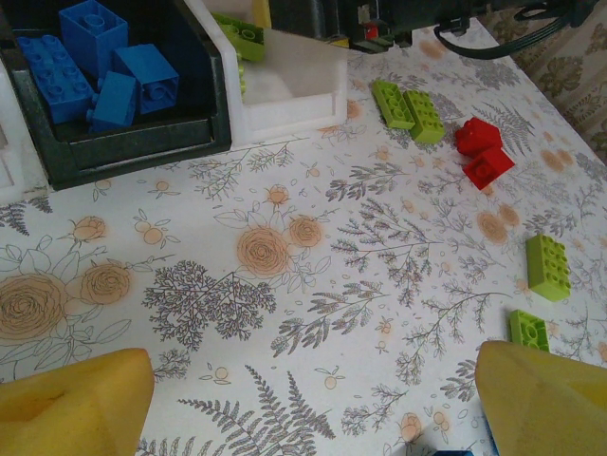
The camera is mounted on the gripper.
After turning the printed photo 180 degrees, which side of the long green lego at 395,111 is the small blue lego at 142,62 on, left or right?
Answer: right
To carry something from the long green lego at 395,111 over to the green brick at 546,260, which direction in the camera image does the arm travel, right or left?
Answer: right
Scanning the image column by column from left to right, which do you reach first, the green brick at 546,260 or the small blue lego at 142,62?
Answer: the small blue lego
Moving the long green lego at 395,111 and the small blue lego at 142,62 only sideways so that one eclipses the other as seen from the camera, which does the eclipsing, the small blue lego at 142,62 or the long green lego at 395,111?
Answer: the small blue lego
